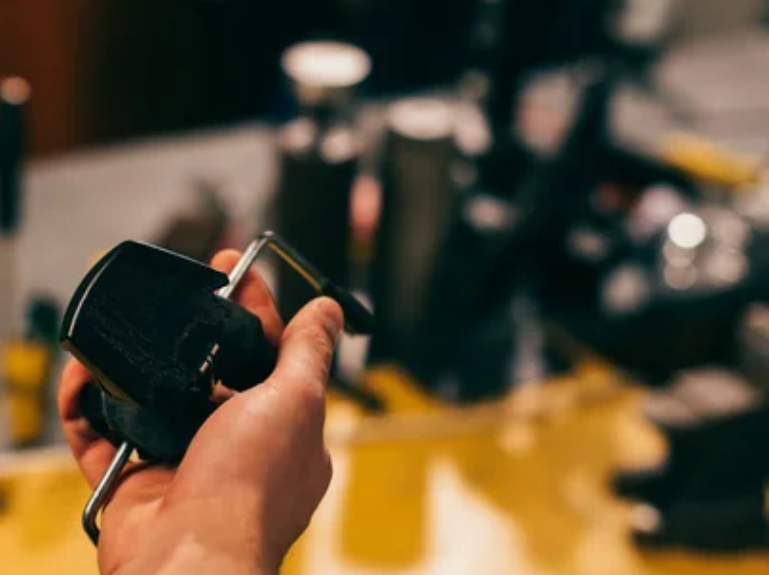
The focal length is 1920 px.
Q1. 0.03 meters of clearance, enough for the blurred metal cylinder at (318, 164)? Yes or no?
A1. No.

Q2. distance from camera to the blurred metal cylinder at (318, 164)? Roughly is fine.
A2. 1.5 meters.

